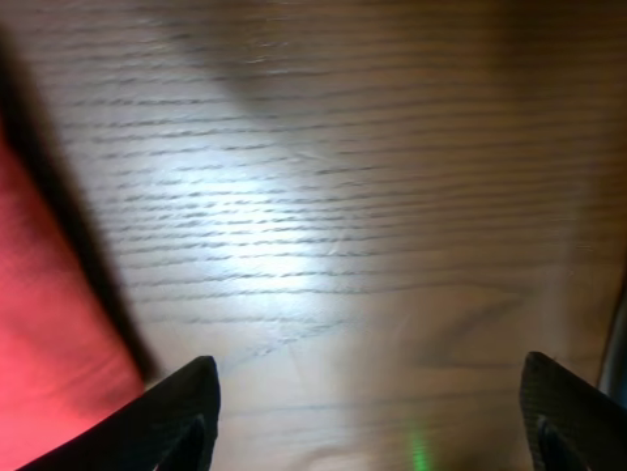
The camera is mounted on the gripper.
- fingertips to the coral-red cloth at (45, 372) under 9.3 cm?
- nope
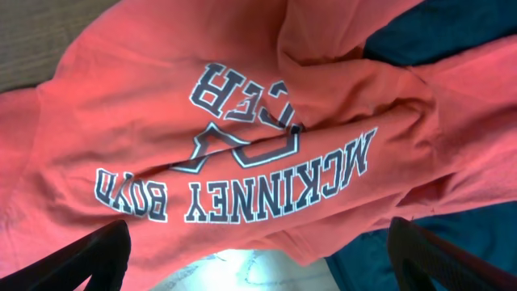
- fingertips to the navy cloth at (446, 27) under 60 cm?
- yep
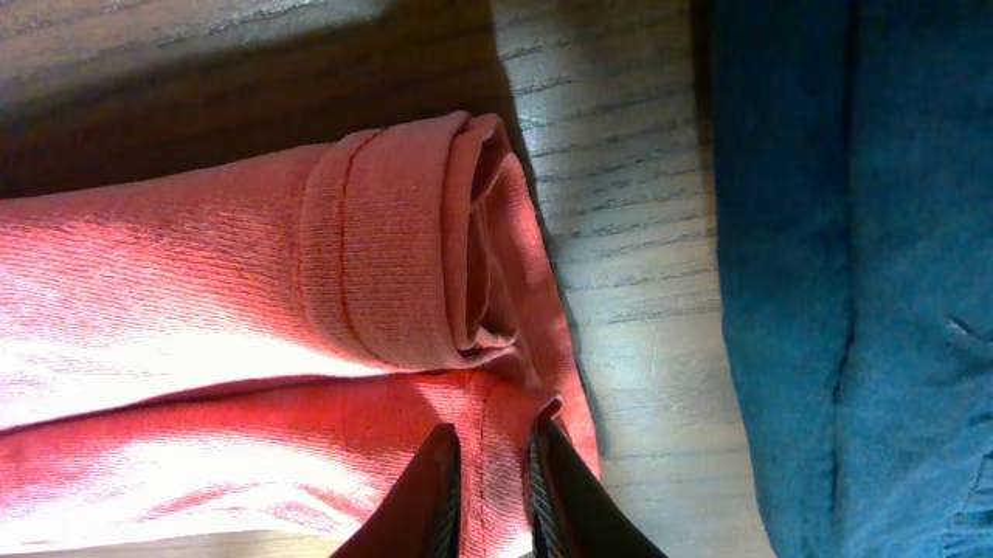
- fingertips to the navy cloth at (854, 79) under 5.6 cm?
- nope
